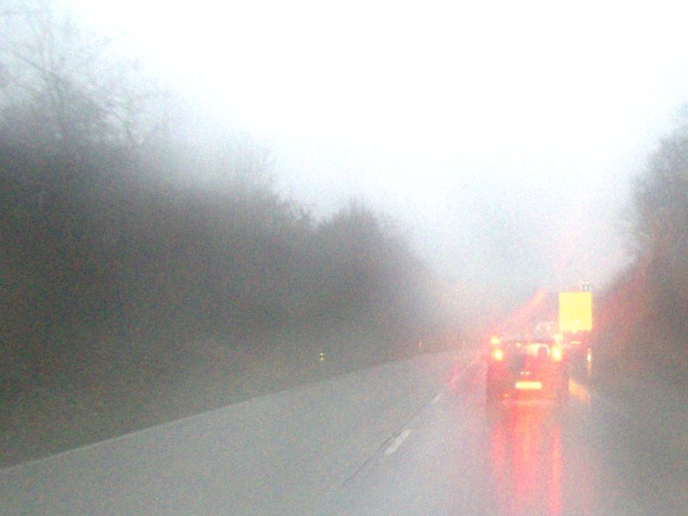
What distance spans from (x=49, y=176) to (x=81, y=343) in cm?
415

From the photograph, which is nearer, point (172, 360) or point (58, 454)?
point (58, 454)

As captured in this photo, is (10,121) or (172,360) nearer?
(10,121)

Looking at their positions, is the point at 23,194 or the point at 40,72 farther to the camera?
the point at 40,72

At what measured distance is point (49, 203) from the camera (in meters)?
34.0

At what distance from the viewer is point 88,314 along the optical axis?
3589 centimetres

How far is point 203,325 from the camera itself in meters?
46.3

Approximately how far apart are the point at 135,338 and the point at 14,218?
28.9 feet

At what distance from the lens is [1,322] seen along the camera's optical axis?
2887 cm

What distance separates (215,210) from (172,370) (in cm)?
1691

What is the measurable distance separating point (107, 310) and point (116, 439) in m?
19.3

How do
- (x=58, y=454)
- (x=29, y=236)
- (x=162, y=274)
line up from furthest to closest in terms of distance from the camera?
(x=162, y=274) → (x=29, y=236) → (x=58, y=454)

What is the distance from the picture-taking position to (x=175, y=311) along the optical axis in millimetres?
45218

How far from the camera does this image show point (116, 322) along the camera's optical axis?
36.8 m

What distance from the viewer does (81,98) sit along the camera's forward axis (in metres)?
35.6

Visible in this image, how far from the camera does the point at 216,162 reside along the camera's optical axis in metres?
55.8

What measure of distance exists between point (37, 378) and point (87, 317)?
352 inches

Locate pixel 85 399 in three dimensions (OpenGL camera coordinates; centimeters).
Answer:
(-508, -269, -2691)

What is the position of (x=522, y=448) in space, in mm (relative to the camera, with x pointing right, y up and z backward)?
(3382, -3476, -24847)

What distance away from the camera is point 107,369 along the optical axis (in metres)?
31.1

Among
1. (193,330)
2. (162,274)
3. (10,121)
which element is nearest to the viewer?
(10,121)

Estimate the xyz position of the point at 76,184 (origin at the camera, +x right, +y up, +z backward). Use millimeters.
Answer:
(-6315, 1643, -32801)

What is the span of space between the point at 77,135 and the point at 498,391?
15.8 m
